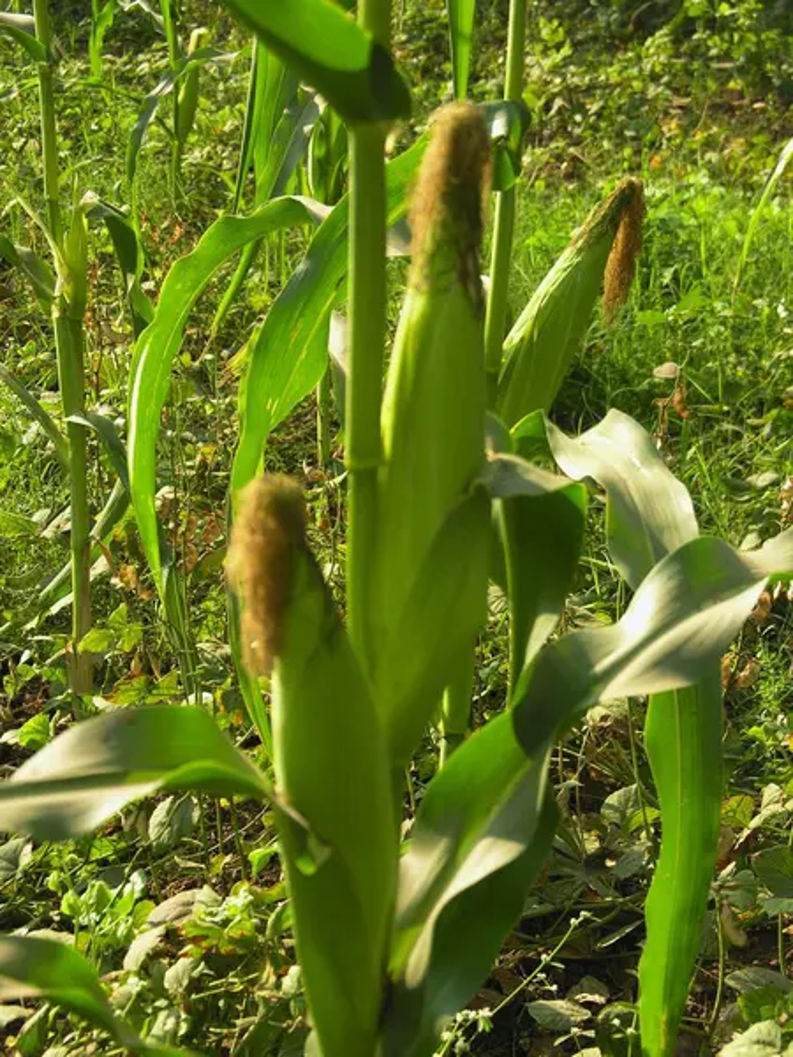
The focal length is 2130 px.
Need the young corn cob at pixel <436, 395>'s length. The physical length of the young corn cob at pixel <436, 395> comes to roughly 32 cm.
What's the young corn cob at pixel <436, 395>'s width? The real width of the young corn cob at pixel <436, 395> is roughly 5 cm.
Which one's further back, the plant stem at pixel <76, 488> or the young corn cob at pixel <436, 395>? Of the plant stem at pixel <76, 488> and the young corn cob at pixel <436, 395>, the one farther from the camera is the plant stem.
